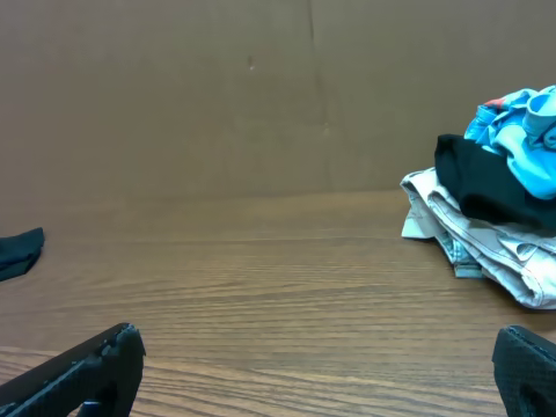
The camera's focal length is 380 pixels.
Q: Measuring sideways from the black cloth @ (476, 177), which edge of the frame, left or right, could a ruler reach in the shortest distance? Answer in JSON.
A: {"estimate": "right"}
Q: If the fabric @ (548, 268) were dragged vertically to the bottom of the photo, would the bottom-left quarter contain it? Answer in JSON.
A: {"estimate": "no"}
